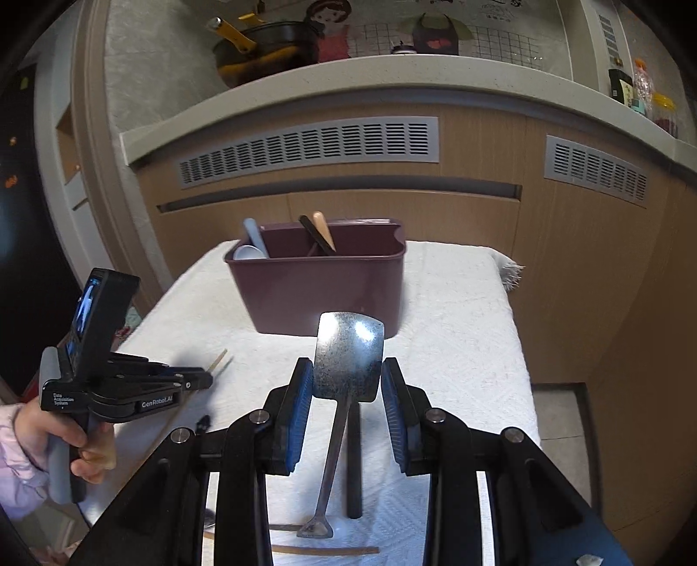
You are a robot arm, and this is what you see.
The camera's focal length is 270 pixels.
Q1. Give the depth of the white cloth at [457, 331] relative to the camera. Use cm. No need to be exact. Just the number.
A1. 29

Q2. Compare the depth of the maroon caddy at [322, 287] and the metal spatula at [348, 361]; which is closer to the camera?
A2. metal spatula

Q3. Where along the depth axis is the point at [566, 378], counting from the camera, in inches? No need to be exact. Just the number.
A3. 23

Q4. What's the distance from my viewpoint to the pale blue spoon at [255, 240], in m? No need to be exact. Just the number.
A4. 0.31

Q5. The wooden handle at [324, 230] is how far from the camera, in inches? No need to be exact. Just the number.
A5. 12

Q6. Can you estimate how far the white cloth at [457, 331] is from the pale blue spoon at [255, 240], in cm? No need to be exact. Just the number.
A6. 26

